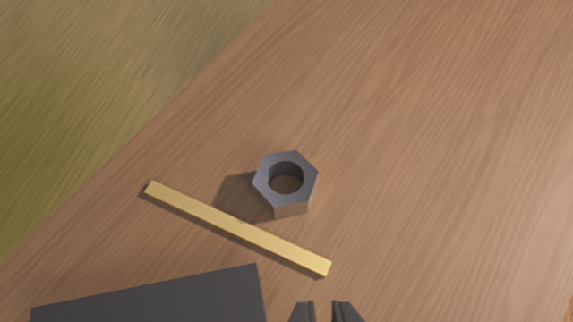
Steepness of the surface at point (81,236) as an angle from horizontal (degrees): 0°
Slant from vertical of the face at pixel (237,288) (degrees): 90°
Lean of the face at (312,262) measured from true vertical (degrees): 90°
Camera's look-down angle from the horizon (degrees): 61°
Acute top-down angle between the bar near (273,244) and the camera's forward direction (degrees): 65°
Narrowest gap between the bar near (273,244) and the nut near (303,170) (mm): 12 mm
